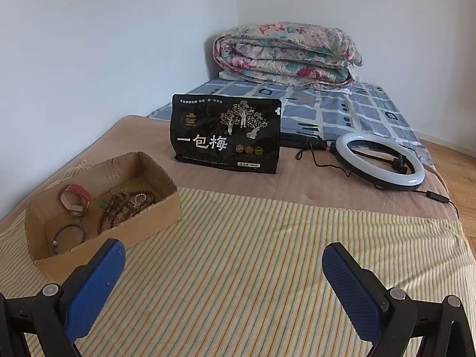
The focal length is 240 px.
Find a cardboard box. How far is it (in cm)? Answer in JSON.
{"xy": [134, 170], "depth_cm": 46.6}
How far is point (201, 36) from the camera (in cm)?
105.4
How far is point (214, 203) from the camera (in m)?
0.416
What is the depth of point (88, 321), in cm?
6.2
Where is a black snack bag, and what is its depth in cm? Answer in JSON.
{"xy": [214, 130], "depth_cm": 49.1}
